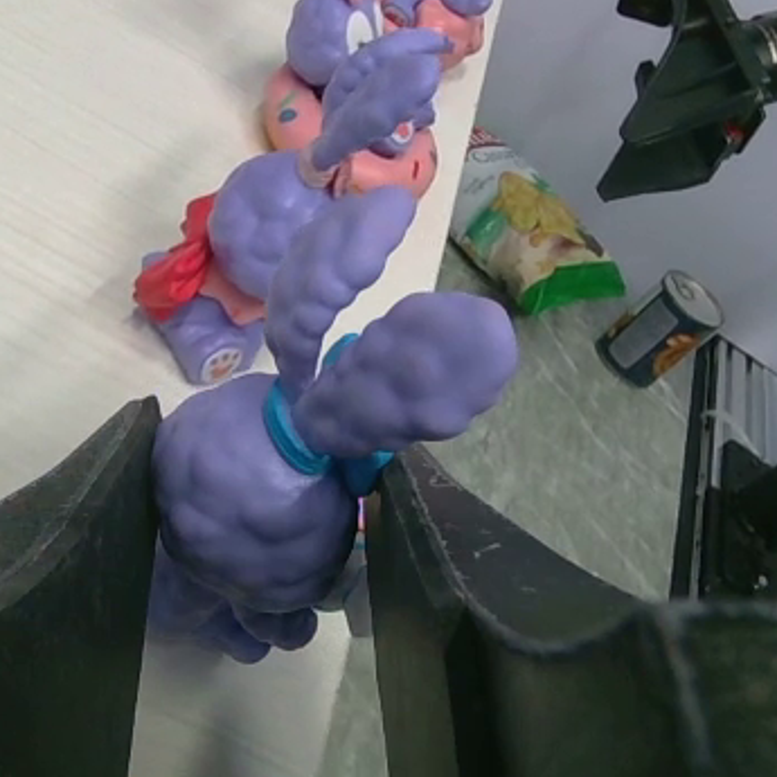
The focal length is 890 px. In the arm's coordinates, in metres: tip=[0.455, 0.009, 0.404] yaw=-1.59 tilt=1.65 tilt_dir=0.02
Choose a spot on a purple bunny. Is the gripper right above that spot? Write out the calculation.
Purple bunny: at (266, 462)
Spot straight below the gripper: (265, 425)
Offset right in the picture ≈ -0.007 m
Offset up in the picture ≈ -0.021 m
Picture right, in the arm's axes = (cos(yaw), sin(yaw)) = (cos(-1.59), sin(-1.59)) = (-0.019, -1.000)
Picture up, in the arm's axes = (-sin(yaw), cos(yaw)) = (1.000, -0.019)
Move = offset right × picture right + offset up × picture up = -0.007 × (-0.019, -1.000) + (-0.021) × (1.000, -0.019) = (-0.021, 0.007) m
New position = tip + move = (0.455, 0.009) + (-0.021, 0.007) = (0.434, 0.016) m
Distance to move = √((-0.021)² + 0.007²) = 0.022 m
Lined up (within 0.02 m)? 0.022 ≥ 0.02, so no
